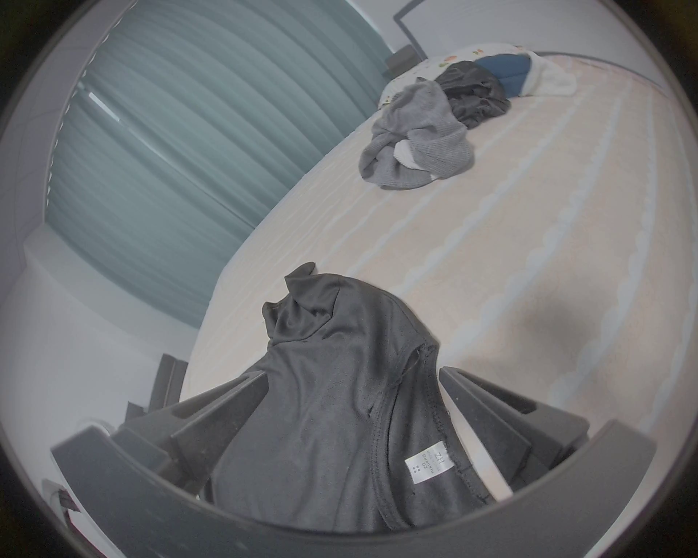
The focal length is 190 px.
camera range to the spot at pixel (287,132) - 1.051m.
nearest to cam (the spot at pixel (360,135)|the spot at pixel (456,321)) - The spot at pixel (456,321).
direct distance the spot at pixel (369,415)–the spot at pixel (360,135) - 0.946m.
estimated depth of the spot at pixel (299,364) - 0.218m.
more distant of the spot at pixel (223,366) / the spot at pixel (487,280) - The spot at pixel (223,366).
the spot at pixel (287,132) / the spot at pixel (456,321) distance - 1.472m.
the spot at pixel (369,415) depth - 0.133m.
